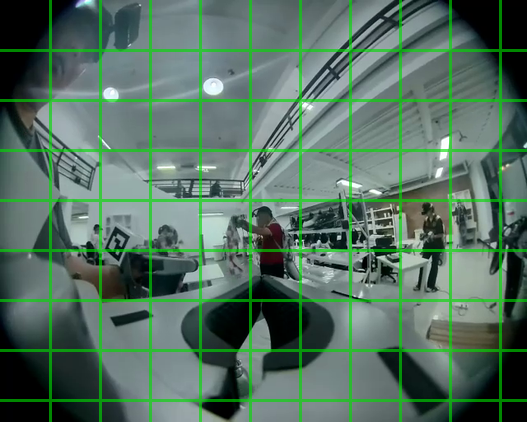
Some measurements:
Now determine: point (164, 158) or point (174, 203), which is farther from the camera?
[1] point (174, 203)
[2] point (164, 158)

2

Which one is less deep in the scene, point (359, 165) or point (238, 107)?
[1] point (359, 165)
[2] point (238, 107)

1

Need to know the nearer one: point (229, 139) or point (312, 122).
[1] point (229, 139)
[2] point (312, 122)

2

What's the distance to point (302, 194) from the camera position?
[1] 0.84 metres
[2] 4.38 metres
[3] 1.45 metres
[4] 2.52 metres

2

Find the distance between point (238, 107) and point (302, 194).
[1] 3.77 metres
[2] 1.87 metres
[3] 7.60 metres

1

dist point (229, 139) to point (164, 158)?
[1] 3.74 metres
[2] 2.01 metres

1

